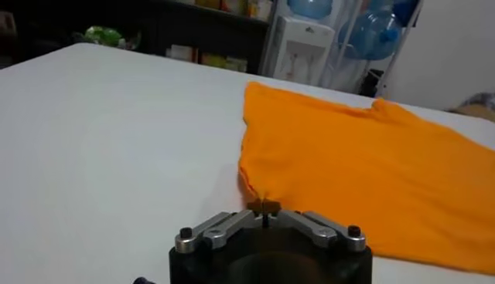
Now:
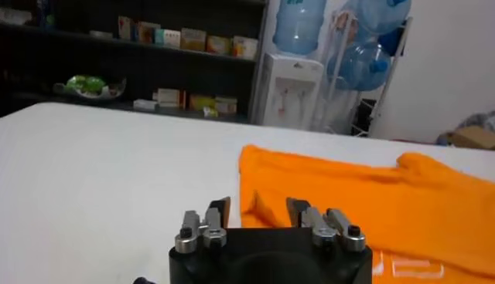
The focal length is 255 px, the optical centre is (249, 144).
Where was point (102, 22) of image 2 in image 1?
out of view
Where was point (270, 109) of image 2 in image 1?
[278, 72]
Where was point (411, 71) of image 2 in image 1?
[422, 44]
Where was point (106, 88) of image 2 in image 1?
[122, 40]
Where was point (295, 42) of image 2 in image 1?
[309, 6]
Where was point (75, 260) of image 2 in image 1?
[138, 143]
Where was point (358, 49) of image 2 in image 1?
[371, 16]
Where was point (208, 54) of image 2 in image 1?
[222, 12]
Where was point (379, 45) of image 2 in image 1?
[392, 15]
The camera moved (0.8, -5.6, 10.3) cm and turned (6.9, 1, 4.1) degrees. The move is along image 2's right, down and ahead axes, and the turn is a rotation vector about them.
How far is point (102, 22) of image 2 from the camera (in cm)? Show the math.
In image 1: out of view, so can't triangulate
Depth ≈ 157.9 cm
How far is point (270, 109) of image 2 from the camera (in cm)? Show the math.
In image 1: (278, 72)
Lens distortion: small
Corrected for the turn = (278, 72) rotated by (-6.9, -1, -4.1) degrees = (269, 103)
Disparity in y = 103 - 109 = -6 px, too small to triangulate
Depth ≈ 151.4 cm
